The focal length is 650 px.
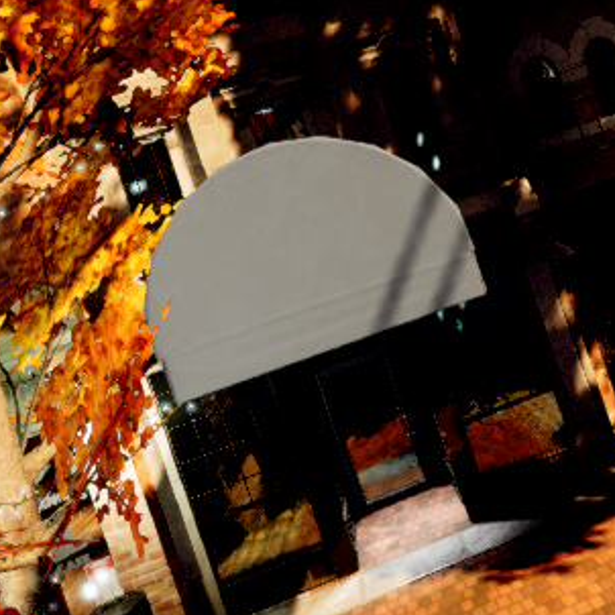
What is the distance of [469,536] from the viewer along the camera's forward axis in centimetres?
759

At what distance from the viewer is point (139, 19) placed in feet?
13.6

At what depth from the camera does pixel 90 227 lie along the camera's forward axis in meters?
5.23

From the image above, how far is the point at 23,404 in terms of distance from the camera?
791 centimetres

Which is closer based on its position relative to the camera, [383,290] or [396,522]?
[383,290]

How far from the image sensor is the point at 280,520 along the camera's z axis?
8065 millimetres

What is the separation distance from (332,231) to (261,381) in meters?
4.29

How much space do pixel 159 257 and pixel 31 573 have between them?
184 cm

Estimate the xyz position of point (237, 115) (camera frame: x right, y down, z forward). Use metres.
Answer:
(-0.78, -2.32, 7.86)

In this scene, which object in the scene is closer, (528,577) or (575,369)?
(528,577)

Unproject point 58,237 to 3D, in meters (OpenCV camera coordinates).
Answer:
(-1.85, -0.58, 5.45)

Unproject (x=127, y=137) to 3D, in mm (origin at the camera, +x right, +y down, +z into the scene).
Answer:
(-1182, -1185, 4665)

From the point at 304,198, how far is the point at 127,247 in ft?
5.02

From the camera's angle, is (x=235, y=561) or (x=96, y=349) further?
(x=235, y=561)

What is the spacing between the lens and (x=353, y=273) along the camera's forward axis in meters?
3.93

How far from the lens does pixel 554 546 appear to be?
6.62 m

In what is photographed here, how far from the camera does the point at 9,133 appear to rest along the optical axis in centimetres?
733

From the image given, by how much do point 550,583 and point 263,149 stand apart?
15.9ft

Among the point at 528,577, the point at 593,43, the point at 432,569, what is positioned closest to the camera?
the point at 528,577

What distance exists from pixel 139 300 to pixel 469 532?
16.8 ft

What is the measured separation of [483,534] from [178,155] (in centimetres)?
565

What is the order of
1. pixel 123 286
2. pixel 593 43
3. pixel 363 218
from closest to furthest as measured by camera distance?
1. pixel 123 286
2. pixel 363 218
3. pixel 593 43

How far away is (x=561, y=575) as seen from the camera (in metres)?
6.11
